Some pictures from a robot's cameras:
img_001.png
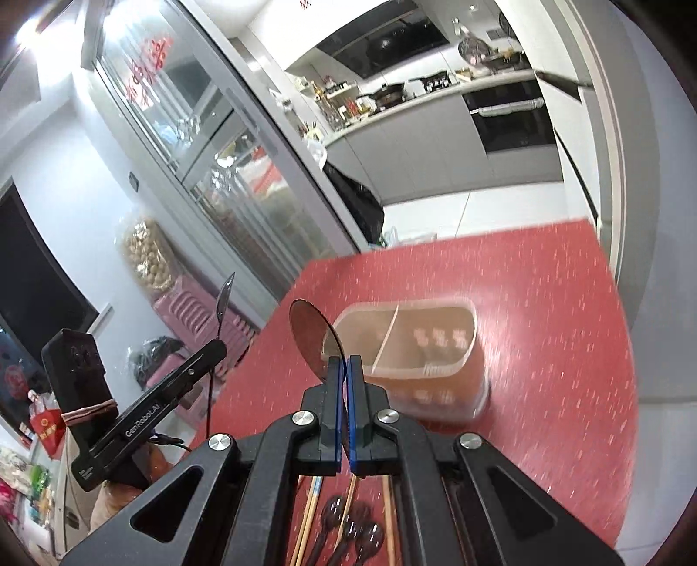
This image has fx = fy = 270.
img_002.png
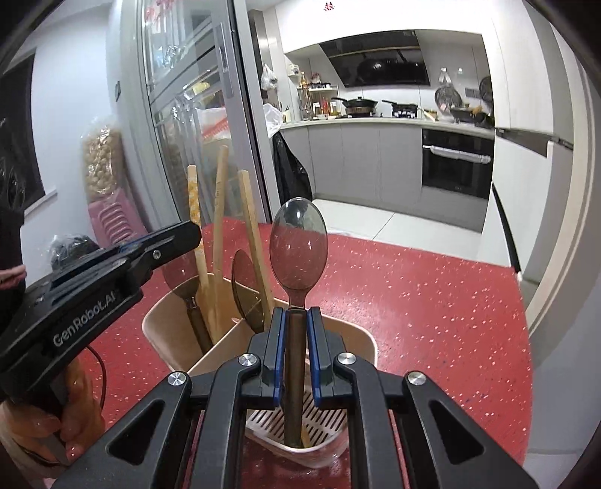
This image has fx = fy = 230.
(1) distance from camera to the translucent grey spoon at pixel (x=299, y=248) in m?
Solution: ~0.126 meters
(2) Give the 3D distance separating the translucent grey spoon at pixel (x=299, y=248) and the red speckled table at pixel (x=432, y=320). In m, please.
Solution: ~0.235 meters
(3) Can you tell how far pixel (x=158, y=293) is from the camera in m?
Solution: ~0.392 meters
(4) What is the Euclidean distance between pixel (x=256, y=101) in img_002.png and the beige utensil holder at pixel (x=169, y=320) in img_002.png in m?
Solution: ~0.511 meters
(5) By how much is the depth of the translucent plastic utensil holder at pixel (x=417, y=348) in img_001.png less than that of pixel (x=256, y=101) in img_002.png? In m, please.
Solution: 0.157 meters
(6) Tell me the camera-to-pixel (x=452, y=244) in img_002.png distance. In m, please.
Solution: ~1.306 meters
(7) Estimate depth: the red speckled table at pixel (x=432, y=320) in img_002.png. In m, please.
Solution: ~0.254 meters
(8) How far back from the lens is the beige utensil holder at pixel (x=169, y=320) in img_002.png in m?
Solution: ~0.161 meters
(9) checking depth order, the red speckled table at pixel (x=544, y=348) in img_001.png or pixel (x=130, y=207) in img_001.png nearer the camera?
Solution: the red speckled table at pixel (x=544, y=348) in img_001.png
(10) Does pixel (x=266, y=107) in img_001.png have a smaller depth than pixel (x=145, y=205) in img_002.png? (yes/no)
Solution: yes
